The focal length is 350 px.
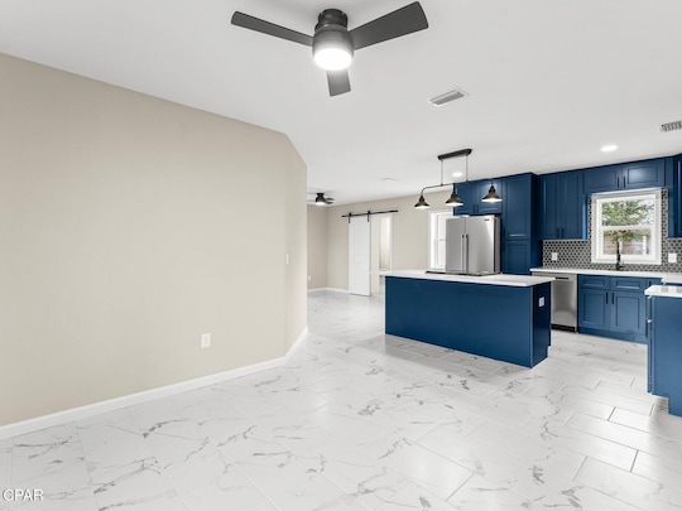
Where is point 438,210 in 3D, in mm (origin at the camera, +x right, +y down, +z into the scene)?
(2150, -992, 7524)

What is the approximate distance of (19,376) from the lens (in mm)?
2412

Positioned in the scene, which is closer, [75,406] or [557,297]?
[75,406]

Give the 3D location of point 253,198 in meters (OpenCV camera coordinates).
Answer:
(-0.87, -0.57, 3.54)

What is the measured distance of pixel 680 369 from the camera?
8.17 feet

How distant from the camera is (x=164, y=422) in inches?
99.8

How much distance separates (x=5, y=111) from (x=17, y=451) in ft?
6.99

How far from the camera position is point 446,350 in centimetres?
419

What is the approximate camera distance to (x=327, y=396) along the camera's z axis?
2910mm

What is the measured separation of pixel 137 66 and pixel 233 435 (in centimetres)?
258

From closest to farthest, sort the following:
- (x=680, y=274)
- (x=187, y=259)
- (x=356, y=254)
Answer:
(x=187, y=259)
(x=680, y=274)
(x=356, y=254)

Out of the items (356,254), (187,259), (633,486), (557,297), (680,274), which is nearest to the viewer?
(633,486)

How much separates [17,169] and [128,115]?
0.82 m

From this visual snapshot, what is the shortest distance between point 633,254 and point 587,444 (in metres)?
4.10

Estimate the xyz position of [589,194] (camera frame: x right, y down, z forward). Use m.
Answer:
(3.72, -0.91, 5.05)

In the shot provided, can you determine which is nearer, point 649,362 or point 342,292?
point 649,362

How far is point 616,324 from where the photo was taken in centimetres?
459

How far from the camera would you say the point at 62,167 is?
2552 millimetres

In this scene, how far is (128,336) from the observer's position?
2.81 meters

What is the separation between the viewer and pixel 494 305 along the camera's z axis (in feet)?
12.4

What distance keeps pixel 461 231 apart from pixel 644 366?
265 cm

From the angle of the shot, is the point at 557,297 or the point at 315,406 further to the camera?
the point at 557,297

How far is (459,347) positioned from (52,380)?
3755 mm
